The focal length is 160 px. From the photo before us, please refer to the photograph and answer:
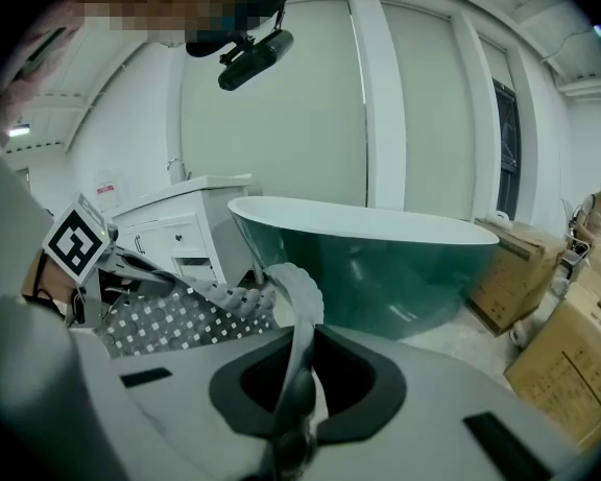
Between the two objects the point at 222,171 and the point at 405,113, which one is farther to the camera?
the point at 222,171

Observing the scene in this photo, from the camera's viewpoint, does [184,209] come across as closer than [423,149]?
Yes

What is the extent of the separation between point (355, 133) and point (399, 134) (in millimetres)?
311

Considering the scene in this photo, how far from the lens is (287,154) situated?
1.11m

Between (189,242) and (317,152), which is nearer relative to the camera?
(189,242)

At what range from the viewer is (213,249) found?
715mm

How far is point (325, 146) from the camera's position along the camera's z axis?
3.454 ft

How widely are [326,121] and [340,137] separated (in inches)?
6.17

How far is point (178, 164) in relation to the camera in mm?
1177

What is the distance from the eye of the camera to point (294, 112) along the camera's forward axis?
38.99 inches

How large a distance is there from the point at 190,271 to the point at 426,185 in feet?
5.54

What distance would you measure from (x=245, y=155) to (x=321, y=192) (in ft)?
2.19

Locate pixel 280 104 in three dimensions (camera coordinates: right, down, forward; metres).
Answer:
(-0.165, -1.012, 0.982)

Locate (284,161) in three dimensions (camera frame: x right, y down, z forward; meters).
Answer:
(-0.126, -0.598, 1.128)

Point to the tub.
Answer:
(381, 258)

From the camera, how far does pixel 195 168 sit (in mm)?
1231

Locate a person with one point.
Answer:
(600,212)

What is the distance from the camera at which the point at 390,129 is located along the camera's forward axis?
0.81 meters

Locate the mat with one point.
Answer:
[169,320]

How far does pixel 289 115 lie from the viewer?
1.00m
